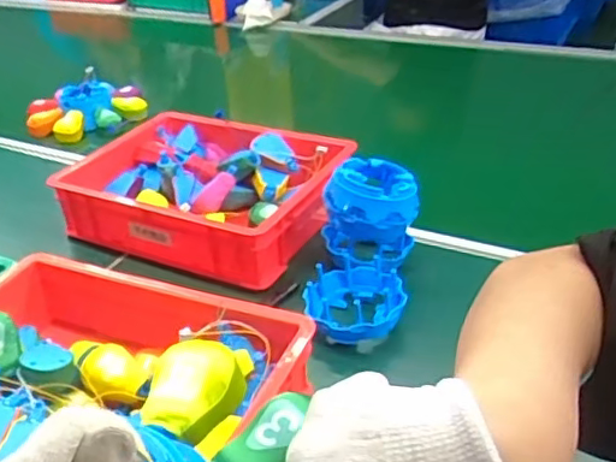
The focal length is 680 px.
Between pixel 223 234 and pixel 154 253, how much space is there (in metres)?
0.128

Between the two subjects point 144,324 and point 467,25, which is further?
point 467,25

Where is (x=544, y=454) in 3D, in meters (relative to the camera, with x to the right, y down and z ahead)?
(0.079, 0.075, 0.231)

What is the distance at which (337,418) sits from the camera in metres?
0.243

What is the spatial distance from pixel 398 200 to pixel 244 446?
1.571 feet

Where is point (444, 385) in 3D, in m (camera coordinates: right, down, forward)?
(0.049, 0.056, 0.249)

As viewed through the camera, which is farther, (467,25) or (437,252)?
(467,25)

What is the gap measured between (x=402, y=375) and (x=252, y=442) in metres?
0.391

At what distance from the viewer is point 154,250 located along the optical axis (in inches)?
33.33

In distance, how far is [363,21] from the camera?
240.4 cm

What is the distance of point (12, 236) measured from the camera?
1012mm

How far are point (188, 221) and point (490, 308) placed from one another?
501 millimetres

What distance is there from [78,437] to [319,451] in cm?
8.9

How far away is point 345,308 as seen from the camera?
0.759 meters

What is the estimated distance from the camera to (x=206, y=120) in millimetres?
1031

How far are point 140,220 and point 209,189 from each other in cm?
11.0

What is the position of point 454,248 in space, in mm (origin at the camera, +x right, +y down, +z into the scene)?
(186, 22, 875)

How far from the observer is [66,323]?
0.730 meters

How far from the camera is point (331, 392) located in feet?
0.842

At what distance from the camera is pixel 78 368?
0.616m

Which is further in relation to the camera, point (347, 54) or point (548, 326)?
point (347, 54)

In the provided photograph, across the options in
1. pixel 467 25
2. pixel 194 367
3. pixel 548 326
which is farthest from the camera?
pixel 467 25

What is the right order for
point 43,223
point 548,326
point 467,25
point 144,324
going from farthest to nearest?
point 467,25 > point 43,223 > point 144,324 > point 548,326
